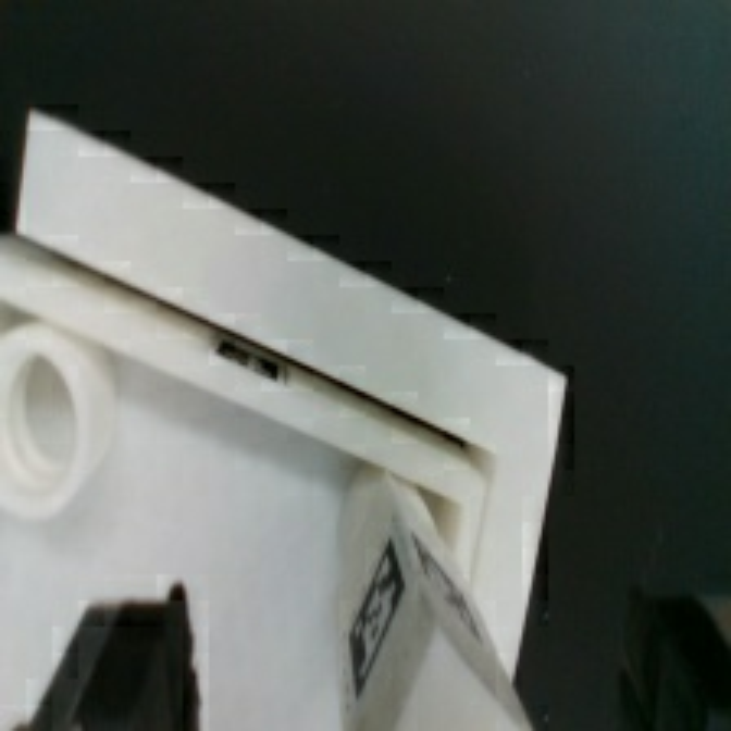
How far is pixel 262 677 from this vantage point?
19.5 centimetres

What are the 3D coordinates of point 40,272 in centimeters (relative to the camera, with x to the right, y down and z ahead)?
(-9.5, -1.4, 14.9)

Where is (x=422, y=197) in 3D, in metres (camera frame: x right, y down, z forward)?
(0.019, -0.034, 0.190)

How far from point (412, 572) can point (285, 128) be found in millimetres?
102

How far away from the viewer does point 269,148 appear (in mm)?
180

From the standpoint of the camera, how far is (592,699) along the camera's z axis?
0.719 ft

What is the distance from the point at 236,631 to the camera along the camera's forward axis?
19.2 centimetres

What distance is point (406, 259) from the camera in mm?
191

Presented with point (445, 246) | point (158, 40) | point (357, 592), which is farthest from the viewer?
point (445, 246)

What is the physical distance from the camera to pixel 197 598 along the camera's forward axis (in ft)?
0.62

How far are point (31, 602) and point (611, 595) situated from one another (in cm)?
22.2

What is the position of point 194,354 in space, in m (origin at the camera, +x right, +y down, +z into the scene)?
(-0.053, -0.001, 0.154)

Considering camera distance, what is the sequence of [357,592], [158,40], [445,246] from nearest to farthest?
1. [357,592]
2. [158,40]
3. [445,246]

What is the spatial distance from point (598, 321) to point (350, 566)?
11.5 cm

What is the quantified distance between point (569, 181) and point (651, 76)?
0.04 meters

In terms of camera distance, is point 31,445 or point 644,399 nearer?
point 31,445

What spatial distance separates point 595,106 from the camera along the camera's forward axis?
0.648ft

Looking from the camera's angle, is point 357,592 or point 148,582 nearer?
point 357,592

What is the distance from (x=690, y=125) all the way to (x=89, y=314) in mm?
218

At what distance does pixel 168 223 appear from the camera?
15.1 centimetres

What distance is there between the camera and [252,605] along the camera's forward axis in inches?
7.56

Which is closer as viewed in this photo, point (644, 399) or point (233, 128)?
point (233, 128)

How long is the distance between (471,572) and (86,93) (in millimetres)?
156
